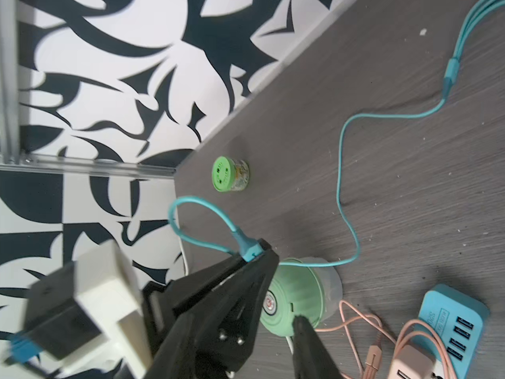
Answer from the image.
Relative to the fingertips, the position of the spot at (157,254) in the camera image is higher.
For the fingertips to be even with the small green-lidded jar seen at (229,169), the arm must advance 16.1 in.
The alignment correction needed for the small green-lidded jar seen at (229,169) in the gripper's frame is 2.0 in to the left and 5.3 in down.
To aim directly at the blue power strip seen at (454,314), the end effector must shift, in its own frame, down.
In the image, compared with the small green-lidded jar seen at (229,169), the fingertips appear lower.
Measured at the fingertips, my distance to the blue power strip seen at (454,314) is 10.4 in.
